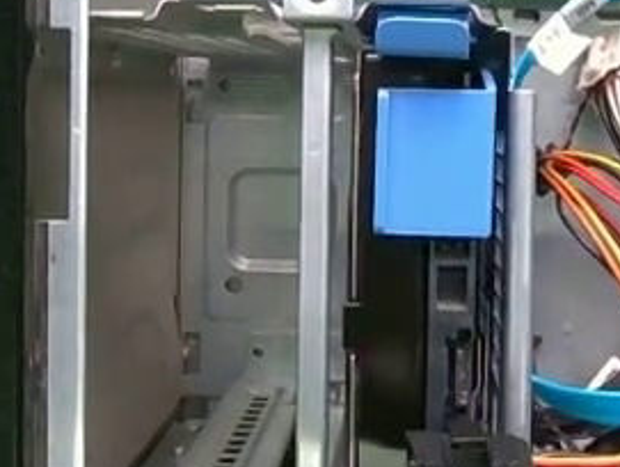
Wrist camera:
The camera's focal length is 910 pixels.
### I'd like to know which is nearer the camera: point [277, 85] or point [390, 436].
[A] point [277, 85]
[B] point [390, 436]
[B] point [390, 436]

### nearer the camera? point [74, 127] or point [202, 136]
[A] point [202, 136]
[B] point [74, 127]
[B] point [74, 127]

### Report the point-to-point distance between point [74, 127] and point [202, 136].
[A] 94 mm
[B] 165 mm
[B] 165 mm

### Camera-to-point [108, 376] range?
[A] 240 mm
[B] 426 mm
[A] 240 mm

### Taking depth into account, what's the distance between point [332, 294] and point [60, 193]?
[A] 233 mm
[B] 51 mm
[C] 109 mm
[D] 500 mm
[B] 51 mm

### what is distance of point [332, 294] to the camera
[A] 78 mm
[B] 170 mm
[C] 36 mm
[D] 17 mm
[B] 170 mm

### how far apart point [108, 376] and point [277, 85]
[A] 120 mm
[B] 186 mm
[A] 120 mm

